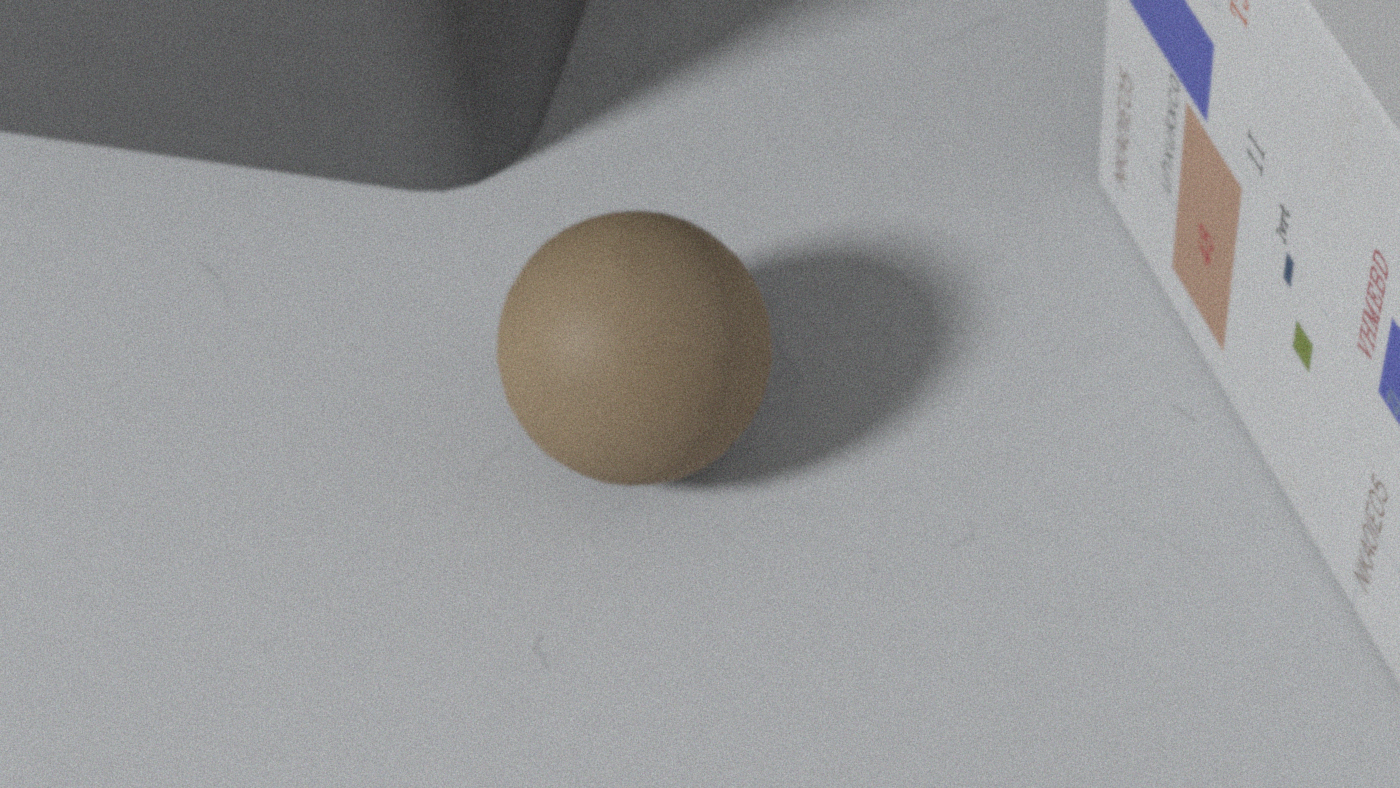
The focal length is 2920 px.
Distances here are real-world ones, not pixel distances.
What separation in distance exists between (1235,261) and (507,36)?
5.02 inches

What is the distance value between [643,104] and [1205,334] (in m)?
0.110

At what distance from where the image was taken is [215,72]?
0.490 m

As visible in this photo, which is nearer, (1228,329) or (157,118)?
(1228,329)

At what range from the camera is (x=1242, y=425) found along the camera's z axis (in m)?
0.462

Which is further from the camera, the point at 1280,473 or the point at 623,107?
the point at 623,107

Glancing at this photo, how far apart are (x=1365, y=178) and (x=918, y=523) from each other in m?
0.104

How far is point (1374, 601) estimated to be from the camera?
0.431 m

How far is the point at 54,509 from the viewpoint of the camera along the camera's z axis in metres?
0.470

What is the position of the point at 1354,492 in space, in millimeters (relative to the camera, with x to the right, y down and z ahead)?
(95, 14, 424)

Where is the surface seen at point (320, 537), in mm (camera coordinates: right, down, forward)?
(-60, 23, 463)

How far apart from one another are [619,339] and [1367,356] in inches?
4.27

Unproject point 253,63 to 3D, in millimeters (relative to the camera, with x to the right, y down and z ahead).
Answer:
(-74, -55, 486)

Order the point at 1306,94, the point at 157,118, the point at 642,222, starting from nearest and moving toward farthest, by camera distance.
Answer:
1. the point at 1306,94
2. the point at 642,222
3. the point at 157,118

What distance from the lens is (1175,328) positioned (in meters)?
0.474

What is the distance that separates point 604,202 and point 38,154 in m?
0.102

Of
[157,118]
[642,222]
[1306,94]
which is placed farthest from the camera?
[157,118]

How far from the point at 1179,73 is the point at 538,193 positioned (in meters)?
0.120

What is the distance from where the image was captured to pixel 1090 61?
0.509 metres

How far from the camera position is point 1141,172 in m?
0.469

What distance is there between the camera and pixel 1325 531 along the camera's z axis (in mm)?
441

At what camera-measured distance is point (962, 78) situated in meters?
0.509
